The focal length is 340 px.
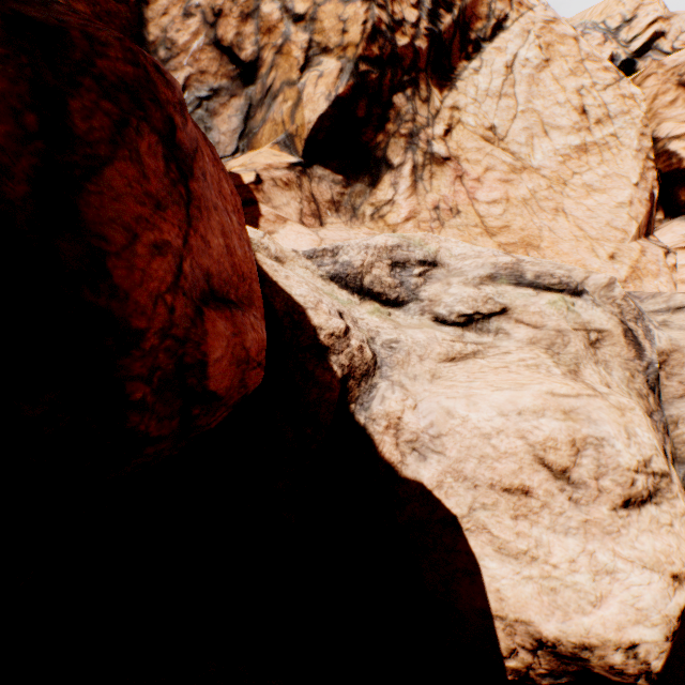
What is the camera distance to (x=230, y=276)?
10.9 feet

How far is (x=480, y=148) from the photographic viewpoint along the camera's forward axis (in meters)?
13.3

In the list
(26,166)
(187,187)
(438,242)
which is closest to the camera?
(26,166)

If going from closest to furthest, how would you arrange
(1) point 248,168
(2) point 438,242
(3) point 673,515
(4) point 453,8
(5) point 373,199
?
(3) point 673,515
(2) point 438,242
(1) point 248,168
(5) point 373,199
(4) point 453,8

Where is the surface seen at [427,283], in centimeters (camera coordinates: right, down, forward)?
(158, -110, 636)

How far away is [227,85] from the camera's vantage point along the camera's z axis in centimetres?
1337

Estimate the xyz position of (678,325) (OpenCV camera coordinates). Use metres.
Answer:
(5.31, -0.26, 5.42)

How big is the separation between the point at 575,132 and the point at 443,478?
55.6 feet

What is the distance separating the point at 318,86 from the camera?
38.8 feet

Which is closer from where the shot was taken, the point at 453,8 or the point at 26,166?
the point at 26,166

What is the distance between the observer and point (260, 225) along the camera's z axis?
27.3 ft

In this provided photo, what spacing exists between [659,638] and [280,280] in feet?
19.6

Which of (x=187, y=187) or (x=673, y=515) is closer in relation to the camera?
(x=187, y=187)

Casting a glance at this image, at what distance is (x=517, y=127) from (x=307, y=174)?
939 centimetres

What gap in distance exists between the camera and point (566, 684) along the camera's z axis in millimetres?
4488

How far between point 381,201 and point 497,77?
818cm

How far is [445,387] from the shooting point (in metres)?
5.05

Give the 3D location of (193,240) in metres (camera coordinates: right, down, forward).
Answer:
(-1.11, -0.76, 2.55)

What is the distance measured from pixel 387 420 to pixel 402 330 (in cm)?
165

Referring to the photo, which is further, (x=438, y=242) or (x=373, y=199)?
(x=373, y=199)

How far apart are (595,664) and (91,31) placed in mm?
6623

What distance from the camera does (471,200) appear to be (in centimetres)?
1223

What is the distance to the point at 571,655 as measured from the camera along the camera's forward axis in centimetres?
346
